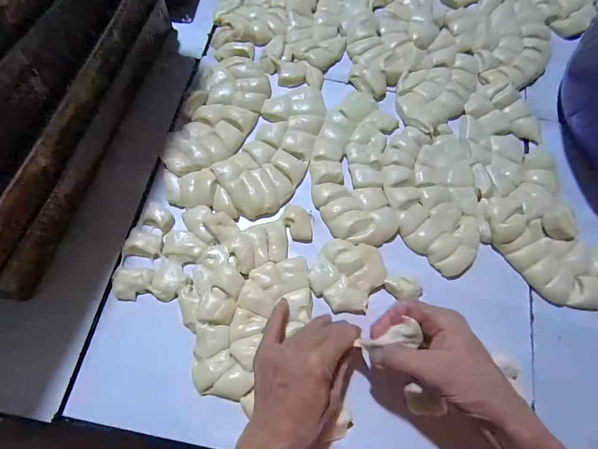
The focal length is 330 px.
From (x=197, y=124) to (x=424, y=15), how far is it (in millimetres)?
409

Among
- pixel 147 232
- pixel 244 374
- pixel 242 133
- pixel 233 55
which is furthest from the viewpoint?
pixel 233 55

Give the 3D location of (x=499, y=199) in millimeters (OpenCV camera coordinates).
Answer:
(261, -33, 432)

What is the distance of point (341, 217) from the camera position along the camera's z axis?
16.41 inches

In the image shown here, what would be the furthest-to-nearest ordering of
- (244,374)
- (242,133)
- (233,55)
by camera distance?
1. (233,55)
2. (242,133)
3. (244,374)

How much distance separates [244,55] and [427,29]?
0.29 m

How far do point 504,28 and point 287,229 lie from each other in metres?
0.49

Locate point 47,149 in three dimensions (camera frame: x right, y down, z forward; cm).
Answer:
(-26.2, -7.8, 34.5)

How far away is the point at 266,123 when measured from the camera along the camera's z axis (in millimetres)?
470

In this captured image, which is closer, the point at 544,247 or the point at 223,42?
the point at 544,247

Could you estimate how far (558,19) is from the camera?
55.0 centimetres

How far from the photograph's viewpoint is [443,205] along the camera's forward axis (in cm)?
43.6

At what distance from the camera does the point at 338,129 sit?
46.5cm

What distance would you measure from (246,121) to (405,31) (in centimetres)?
30.0

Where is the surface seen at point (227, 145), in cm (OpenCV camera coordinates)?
(-9.7, -10.7, 44.8)

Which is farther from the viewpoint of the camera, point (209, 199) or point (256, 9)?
point (256, 9)

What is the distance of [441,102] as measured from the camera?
1.594 feet

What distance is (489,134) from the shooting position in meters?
0.48

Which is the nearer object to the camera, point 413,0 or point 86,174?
point 86,174

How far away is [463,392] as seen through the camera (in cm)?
26.0

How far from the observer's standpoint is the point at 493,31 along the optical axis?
0.53m

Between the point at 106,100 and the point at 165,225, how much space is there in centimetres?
17.3
